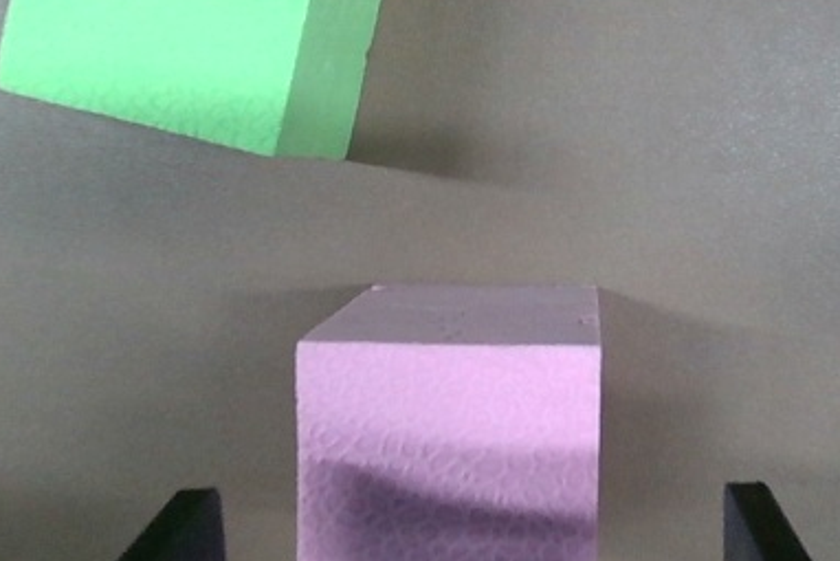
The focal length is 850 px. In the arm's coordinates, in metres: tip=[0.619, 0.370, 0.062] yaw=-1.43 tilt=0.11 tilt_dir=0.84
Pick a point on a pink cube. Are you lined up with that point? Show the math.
Pink cube: at (451, 458)
Where the gripper would land: (482, 480)
Error right in the picture ≈ -0.006 m
Error up in the picture ≈ 0.005 m
Picture right, in the arm's axes = (cos(yaw), sin(yaw)) = (cos(-1.43), sin(-1.43)) = (0.140, -0.990)
Picture up, in the arm's axes = (-sin(yaw), cos(yaw)) = (0.990, 0.140)
Move = error right * picture right + error up * picture up = -0.006 * (0.140, -0.990) + 0.005 * (0.990, 0.140) = (0.004, 0.007) m
Goal = tip + move = (0.619, 0.370) + (0.004, 0.007) = (0.623, 0.377) m
Length of the move = sqrt(0.004^2 + 0.007^2) = 0.008 m
Lined up (within 0.02 m)? 0.008 < 0.02, so yes
